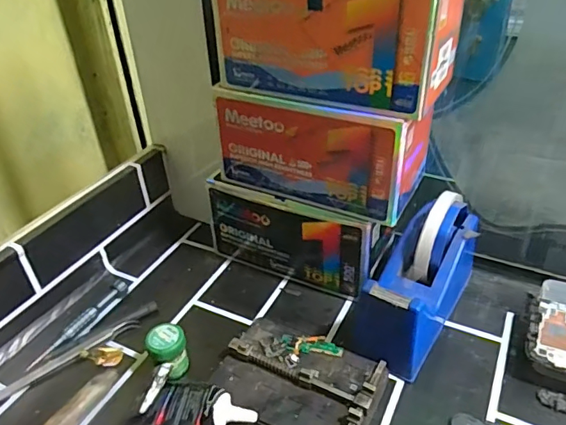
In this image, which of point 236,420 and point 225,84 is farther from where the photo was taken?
point 225,84

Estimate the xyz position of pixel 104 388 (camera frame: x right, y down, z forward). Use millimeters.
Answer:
(-146, 144, 398)

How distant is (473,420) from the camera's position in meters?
0.363

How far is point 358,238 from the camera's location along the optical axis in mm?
429

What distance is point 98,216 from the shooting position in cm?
62.7

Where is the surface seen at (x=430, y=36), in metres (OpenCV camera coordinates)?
(0.098, -0.116, 0.322)

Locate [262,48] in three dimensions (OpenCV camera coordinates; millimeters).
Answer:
(-16, -129, 382)

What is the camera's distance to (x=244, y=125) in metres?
0.429

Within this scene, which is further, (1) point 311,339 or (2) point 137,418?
(1) point 311,339

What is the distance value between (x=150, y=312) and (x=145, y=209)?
13.8 cm

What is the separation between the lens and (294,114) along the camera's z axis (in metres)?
0.400

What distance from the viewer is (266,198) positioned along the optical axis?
1.523ft

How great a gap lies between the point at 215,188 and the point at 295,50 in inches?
6.68

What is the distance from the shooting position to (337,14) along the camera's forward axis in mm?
339

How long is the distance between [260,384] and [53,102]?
716 mm

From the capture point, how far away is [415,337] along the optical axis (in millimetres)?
377

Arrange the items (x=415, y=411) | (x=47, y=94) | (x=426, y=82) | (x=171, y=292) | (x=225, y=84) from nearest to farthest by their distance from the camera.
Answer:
1. (x=426, y=82)
2. (x=415, y=411)
3. (x=225, y=84)
4. (x=171, y=292)
5. (x=47, y=94)

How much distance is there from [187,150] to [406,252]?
0.290m

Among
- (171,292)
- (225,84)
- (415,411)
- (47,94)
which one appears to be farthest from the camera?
(47,94)

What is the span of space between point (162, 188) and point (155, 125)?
0.074 metres

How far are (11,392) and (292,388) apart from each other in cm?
23.4

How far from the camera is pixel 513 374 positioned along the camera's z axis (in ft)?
1.299

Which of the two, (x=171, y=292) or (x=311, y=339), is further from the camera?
(x=171, y=292)
